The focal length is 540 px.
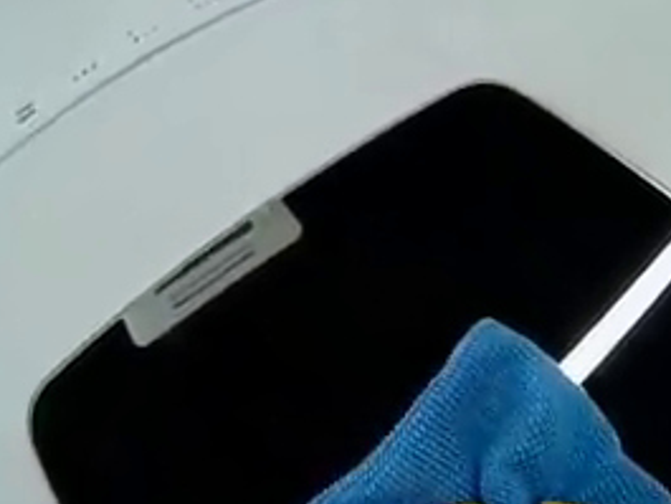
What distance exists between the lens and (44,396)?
16.9 cm

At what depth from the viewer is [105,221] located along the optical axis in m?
0.216

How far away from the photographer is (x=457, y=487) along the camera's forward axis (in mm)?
109

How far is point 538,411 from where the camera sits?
112mm

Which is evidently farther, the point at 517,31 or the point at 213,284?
the point at 517,31

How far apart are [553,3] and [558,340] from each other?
211mm

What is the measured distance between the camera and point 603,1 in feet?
0.861

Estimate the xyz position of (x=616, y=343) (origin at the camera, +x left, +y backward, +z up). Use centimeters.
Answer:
(-8.4, -14.5, -2.8)

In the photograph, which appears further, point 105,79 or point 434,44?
point 105,79

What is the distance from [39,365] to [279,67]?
0.567 ft

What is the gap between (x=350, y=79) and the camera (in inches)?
9.46

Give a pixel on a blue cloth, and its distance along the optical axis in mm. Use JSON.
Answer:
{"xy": [505, 457], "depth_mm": 108}

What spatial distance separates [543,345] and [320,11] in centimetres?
22.2

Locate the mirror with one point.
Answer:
[391, 310]

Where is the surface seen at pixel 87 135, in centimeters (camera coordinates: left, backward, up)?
(13.3, -25.4, 5.9)

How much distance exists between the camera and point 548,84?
22.2 cm

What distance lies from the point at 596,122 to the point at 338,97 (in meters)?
0.114

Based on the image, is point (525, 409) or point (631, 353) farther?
point (631, 353)

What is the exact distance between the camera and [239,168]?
218 millimetres
